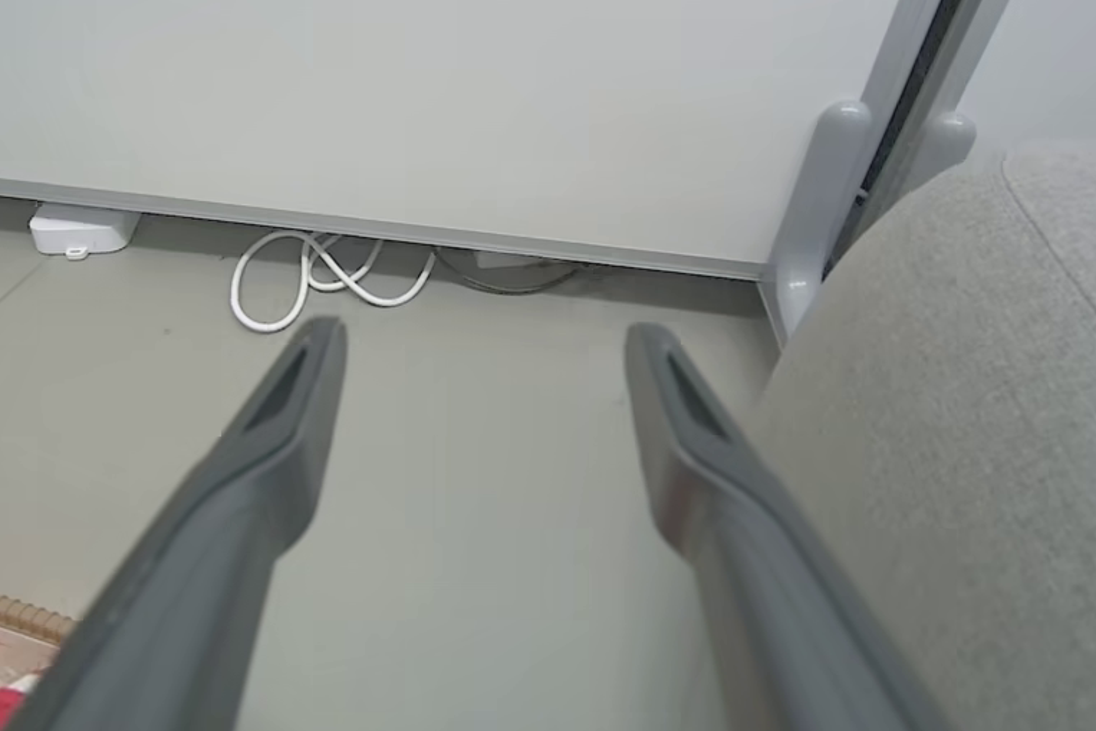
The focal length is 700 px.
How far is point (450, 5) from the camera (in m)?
0.529
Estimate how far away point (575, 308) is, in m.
0.710
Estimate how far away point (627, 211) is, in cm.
62.5
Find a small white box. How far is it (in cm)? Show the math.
Position in the image: (72, 229)
Opposite edges: (31, 228), (130, 238)
Size in pixels = sqrt((130 - 31)^2 + (238 - 228)^2) = 100 px
Real size ≈ 9.7 cm
Distance from the camera = focal length * real size / size in pixels = 700 * 9.7 / 100 = 67.9 cm
